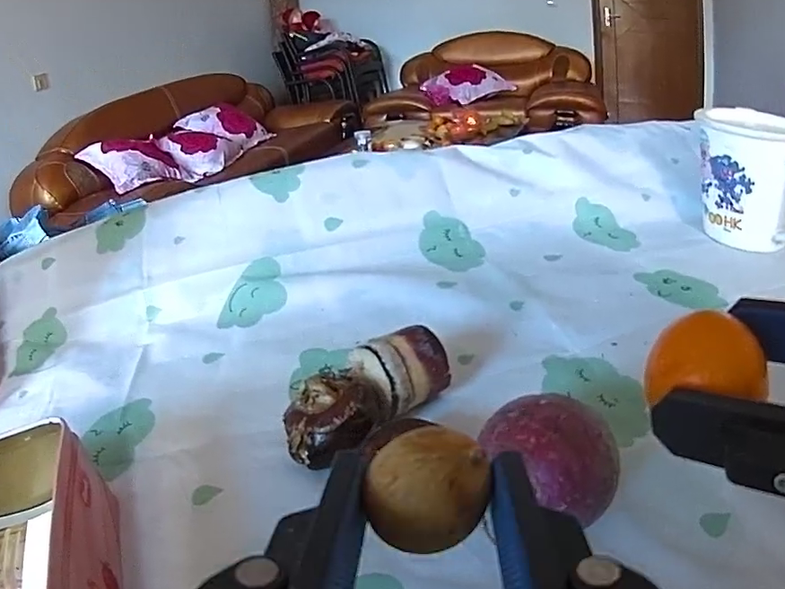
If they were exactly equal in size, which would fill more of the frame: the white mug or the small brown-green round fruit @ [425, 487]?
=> The small brown-green round fruit
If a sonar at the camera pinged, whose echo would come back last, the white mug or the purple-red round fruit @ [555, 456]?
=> The white mug
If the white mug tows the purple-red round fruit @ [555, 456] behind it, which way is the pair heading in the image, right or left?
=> Right
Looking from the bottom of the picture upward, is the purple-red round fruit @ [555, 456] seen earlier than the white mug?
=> Yes
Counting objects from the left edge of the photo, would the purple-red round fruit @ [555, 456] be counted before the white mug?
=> Yes
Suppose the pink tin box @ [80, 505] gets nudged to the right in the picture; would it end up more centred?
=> Yes
